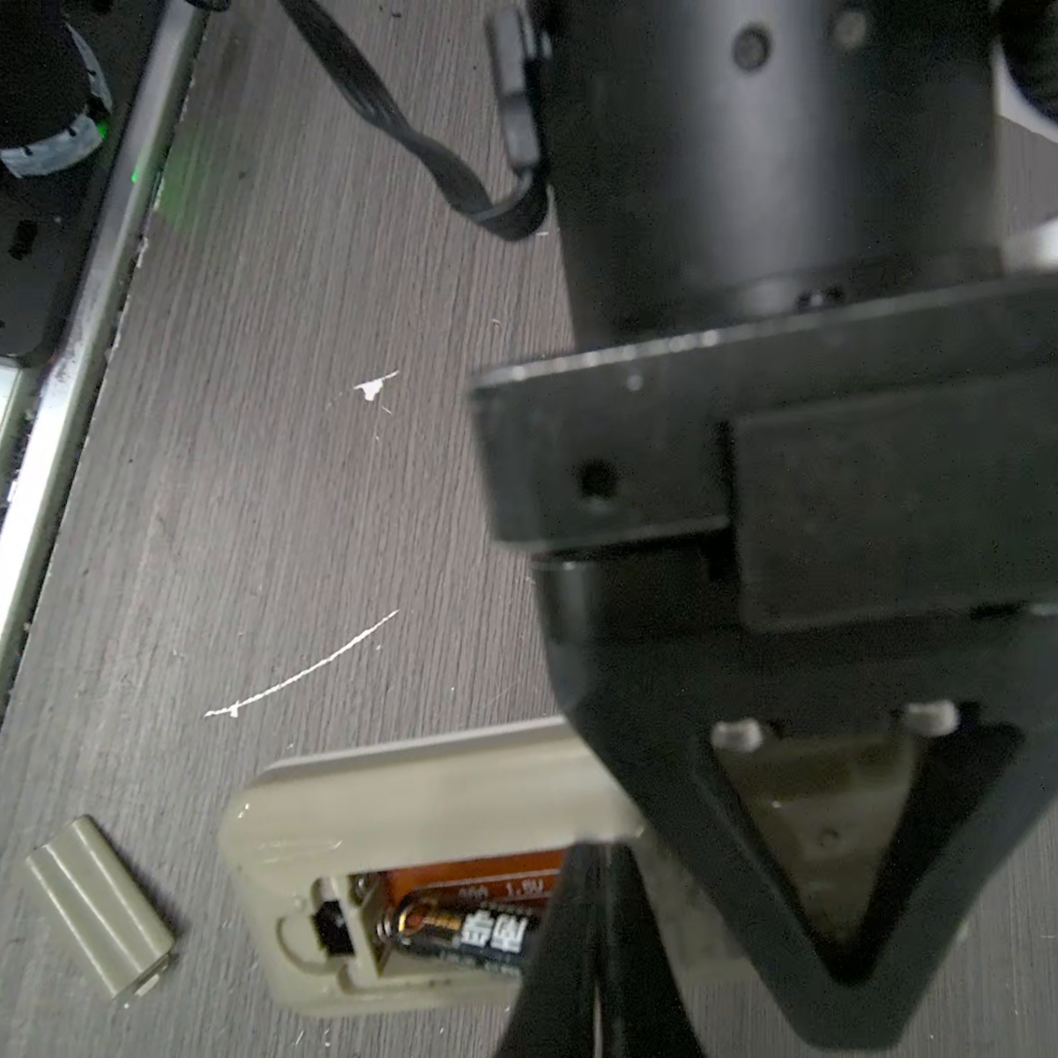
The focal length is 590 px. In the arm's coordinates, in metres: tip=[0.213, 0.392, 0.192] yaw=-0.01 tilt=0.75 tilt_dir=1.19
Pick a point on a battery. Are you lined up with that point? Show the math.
Battery: at (477, 935)
Going straight down, the gripper lands at: (460, 747)
Offset right in the picture ≈ -0.015 m (measured in the arm's xy plane; from this camera angle, the point appears right of the landing spot)
Offset up in the picture ≈ -0.012 m
Picture right, in the arm's axes = (cos(yaw), sin(yaw)) = (cos(-0.01), sin(-0.01)) = (1.000, -0.010)
Picture up, in the arm's axes = (-sin(yaw), cos(yaw)) = (0.010, 1.000)
Move = offset right × picture right + offset up × picture up = -0.015 × (1.000, -0.010) + (-0.012) × (0.010, 1.000) = (-0.015, -0.012) m
Goal = tip + move = (0.213, 0.392) + (-0.015, -0.012) = (0.198, 0.380) m
Length of the move = √((-0.015)² + (-0.012)²) = 0.019 m
Lined up (within 0.02 m)? 0.019 < 0.02, so yes
